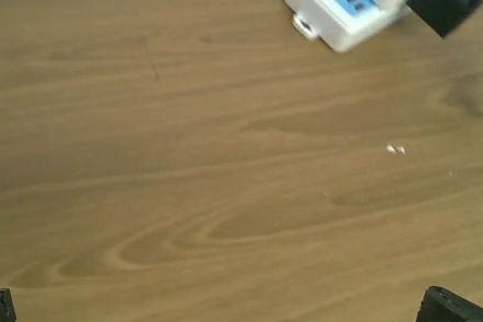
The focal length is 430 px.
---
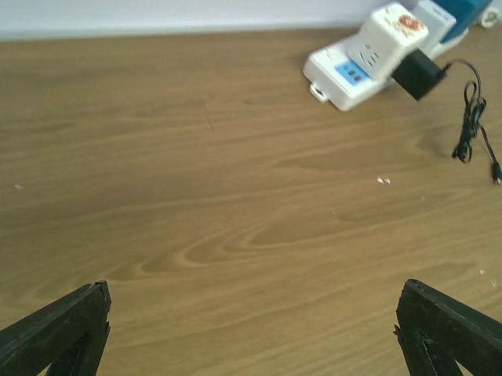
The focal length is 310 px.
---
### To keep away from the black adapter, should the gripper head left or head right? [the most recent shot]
left

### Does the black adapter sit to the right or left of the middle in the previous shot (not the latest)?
right

